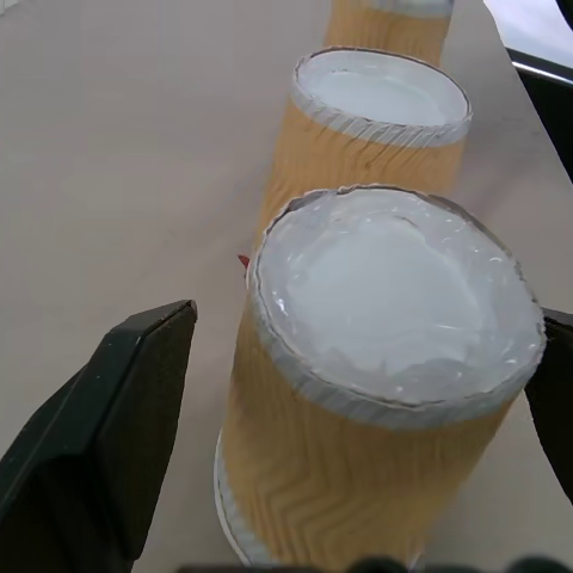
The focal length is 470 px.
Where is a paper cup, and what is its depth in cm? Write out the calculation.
Location: (390, 339)
Edge pixels: (234, 360), (508, 407)
Size in pixels = sqrt((508 - 234)^2 + (407 - 360)^2) = 278 px
True size ≈ 4.7 cm
Depth = focal length * true size / size in pixels = 470 * 4.7 / 278 = 7.9 cm
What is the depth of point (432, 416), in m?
0.067
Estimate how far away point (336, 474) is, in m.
0.077
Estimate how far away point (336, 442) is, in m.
0.072
